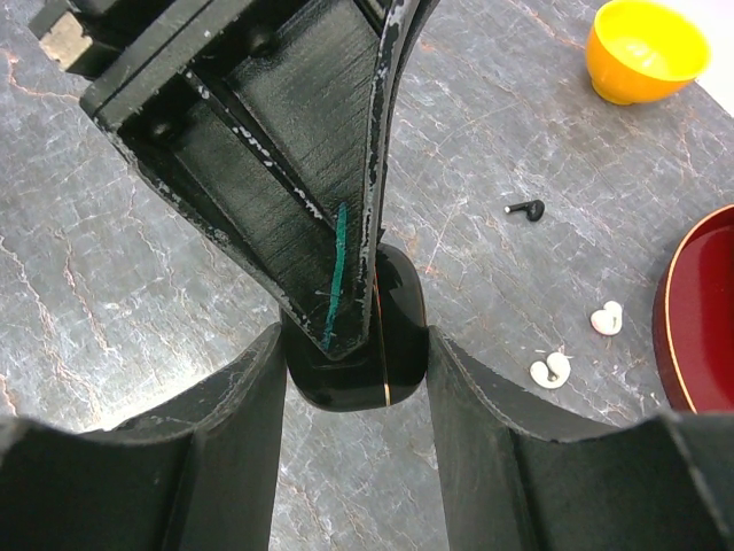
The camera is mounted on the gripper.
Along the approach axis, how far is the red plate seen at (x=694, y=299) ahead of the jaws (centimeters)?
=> 13.5 centimeters
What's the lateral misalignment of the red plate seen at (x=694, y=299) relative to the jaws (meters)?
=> Right by 0.268 meters
